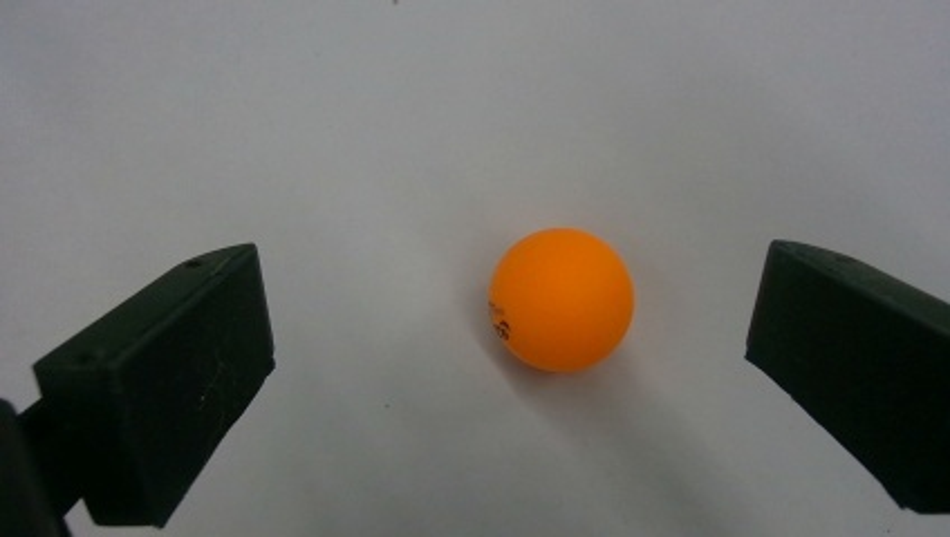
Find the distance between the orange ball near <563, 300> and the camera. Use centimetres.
12 cm
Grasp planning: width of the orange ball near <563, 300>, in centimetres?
4 cm
